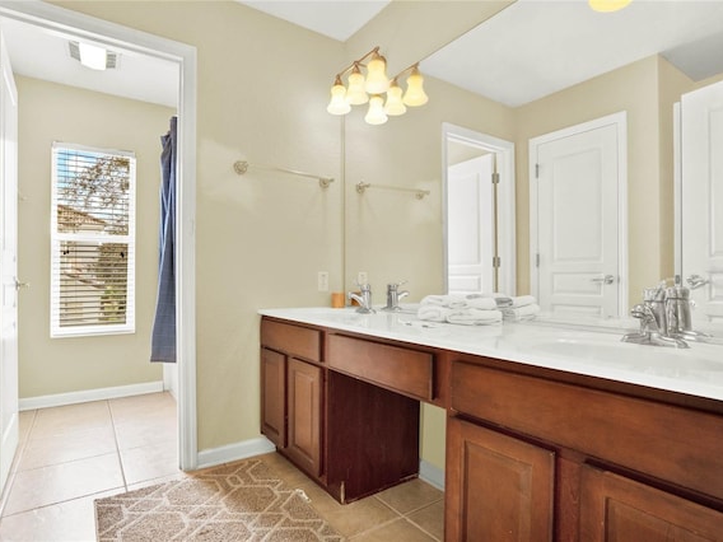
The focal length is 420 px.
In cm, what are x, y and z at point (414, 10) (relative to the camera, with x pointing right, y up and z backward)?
(27, 134, -219)

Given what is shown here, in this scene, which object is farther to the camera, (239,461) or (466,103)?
(239,461)

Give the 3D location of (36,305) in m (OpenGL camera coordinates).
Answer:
(-2.41, -0.26, -3.06)

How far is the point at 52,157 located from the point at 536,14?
330 cm

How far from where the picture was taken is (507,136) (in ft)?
5.39

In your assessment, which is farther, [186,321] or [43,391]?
[43,391]

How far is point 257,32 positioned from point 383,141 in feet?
3.07

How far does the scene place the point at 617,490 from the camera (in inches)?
32.4

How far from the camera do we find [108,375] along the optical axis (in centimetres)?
331

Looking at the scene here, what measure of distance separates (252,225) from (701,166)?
190 cm

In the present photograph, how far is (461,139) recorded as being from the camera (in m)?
1.86

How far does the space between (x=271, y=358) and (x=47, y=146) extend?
8.07 feet

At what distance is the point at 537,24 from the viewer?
1601 mm

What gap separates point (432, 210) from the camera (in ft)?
6.79

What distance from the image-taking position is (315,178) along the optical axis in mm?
2524

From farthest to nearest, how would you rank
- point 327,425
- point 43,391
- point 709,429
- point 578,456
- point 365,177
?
point 43,391 > point 365,177 > point 327,425 > point 578,456 > point 709,429

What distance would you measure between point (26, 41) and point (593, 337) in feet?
11.3

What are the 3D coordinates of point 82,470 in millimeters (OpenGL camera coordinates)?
(-1411, -1005, -2090)

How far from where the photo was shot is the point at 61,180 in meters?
3.13

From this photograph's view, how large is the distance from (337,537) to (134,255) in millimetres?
2826

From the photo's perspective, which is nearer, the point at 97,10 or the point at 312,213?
the point at 97,10

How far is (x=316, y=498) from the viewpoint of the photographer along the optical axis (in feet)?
6.01

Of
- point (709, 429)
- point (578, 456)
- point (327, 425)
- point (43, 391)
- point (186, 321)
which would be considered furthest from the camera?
point (43, 391)
